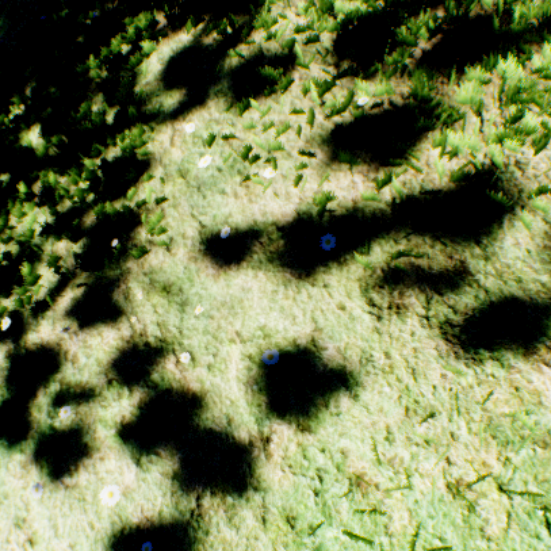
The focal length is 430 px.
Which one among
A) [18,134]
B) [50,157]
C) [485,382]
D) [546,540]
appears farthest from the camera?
[18,134]

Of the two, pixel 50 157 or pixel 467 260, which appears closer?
pixel 467 260

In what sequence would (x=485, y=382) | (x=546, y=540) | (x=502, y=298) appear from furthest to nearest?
(x=502, y=298), (x=485, y=382), (x=546, y=540)

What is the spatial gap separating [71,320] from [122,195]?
0.85 meters

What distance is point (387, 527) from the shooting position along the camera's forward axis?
157 cm

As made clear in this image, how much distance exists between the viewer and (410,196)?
2119mm

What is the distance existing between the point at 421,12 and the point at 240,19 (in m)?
1.13

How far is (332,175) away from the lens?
2287mm

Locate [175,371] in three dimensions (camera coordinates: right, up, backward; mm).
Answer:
(-517, -497, -2129)

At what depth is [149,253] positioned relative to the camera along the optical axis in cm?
248

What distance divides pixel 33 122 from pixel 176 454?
2.99 meters

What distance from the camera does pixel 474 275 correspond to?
6.22 feet

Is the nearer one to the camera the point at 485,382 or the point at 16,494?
the point at 485,382

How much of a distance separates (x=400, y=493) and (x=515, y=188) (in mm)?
1333

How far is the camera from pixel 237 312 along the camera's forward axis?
7.03 ft

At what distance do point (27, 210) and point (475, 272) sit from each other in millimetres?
2893

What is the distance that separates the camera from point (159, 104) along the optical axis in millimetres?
2967

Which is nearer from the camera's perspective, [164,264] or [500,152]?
[500,152]

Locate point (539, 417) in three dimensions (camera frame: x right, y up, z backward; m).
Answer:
(0.94, -0.52, -1.61)

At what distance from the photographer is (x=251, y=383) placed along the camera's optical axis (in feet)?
6.47

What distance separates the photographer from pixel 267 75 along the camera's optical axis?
2.59 m

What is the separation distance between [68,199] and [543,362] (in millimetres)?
2823

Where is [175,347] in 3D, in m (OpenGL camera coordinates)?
(-0.53, -0.38, -2.18)
